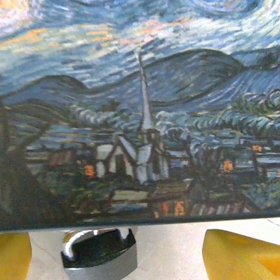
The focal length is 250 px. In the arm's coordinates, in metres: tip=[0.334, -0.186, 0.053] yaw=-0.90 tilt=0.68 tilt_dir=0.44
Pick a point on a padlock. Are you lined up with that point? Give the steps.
Padlock: at (102, 267)
Going straight down, the gripper lands at: (112, 239)
Error right in the image ≈ -0.004 m
Error up in the image ≈ -0.010 m
Image right, in the arm's axes = (cos(yaw), sin(yaw)) = (cos(-0.90), sin(-0.90)) = (0.622, -0.783)
Image up, in the arm's axes = (-sin(yaw), cos(yaw)) = (0.783, 0.622)
Move = error right × image right + error up × image up = -0.004 × (0.622, -0.783) + (-0.010) × (0.783, 0.622) = (-0.010, -0.003) m
New position = tip + move = (0.334, -0.186) + (-0.010, -0.003) = (0.324, -0.189) m
Distance to move = √((-0.010)² + (-0.003)²) = 0.010 m
Lined up (within 0.02 m)? 0.010 < 0.02, so yes
